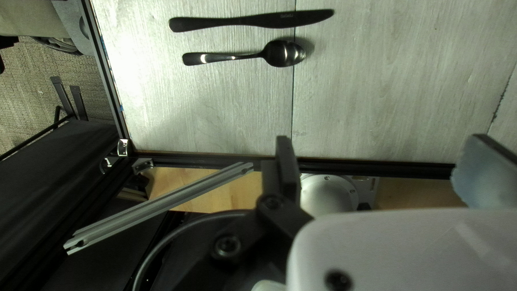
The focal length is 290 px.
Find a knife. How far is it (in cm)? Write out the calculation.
Pixel: (286, 19)
Edge pixels: (169, 26), (329, 17)
Apparent size = √((329 - 169)² + (26 - 17)²) = 160 px
Real size ≈ 23.7 cm
Distance = focal length × real size / apparent size = 290 × 23.7 / 160 = 43.0 cm
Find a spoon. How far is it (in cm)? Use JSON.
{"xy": [282, 52], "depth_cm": 42.3}
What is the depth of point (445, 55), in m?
0.411
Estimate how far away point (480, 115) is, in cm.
44.7
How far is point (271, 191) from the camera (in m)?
0.118
